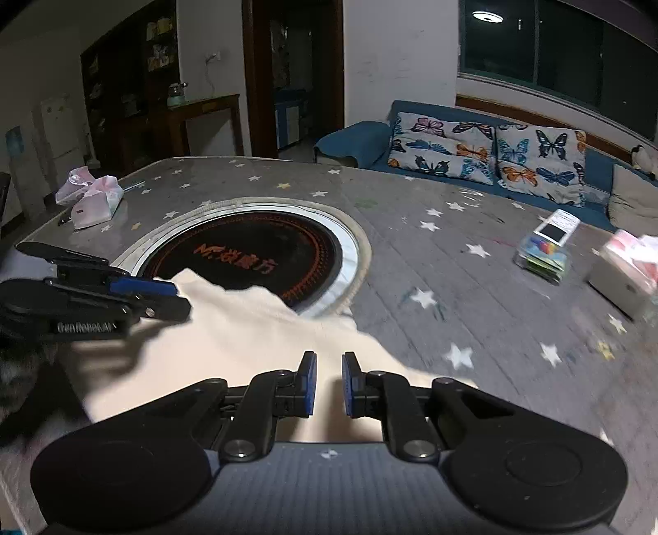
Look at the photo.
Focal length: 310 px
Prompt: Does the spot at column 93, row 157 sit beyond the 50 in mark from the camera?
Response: Yep

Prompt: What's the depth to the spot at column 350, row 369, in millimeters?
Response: 113 mm

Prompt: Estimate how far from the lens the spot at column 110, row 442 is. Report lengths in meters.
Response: 0.047 m

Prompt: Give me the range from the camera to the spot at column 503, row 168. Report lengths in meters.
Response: 1.499 m

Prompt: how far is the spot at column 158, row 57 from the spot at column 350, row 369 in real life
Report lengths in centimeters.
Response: 378.4 cm

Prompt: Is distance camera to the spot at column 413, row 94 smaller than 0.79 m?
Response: Nope

